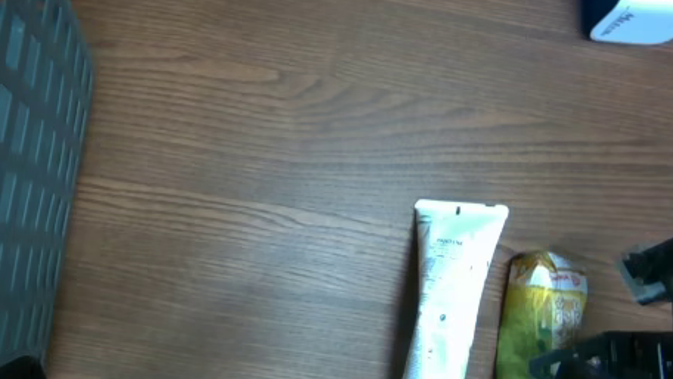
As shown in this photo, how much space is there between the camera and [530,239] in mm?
460

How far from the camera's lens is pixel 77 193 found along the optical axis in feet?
1.258

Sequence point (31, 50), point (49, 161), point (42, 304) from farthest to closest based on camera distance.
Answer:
point (42, 304) → point (49, 161) → point (31, 50)

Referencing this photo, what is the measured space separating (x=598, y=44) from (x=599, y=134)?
0.304 ft

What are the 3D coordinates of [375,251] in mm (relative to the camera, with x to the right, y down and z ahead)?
(33, 55, 428)

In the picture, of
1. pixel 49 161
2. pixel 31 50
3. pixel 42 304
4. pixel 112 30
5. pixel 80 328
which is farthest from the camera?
pixel 112 30

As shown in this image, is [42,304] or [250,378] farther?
[250,378]

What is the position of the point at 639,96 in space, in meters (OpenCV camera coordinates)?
(0.299, -0.091, 0.508)

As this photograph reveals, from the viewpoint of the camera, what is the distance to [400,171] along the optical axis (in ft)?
1.460

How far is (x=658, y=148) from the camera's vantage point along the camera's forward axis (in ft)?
1.650

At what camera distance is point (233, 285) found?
39.8 centimetres

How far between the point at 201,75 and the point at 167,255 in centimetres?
16.1

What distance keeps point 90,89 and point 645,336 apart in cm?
44.4

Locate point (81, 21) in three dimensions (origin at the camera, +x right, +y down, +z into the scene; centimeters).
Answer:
(-22.4, -14.8, 40.7)

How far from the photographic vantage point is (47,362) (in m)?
0.357

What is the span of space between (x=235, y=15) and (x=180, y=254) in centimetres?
22.1

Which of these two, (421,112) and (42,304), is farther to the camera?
(421,112)

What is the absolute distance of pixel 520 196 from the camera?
465 mm

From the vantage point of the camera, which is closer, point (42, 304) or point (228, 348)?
point (42, 304)

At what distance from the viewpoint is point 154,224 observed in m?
0.392

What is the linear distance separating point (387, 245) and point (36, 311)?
281 millimetres

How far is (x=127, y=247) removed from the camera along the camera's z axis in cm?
38.5

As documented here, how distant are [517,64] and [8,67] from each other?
432 millimetres
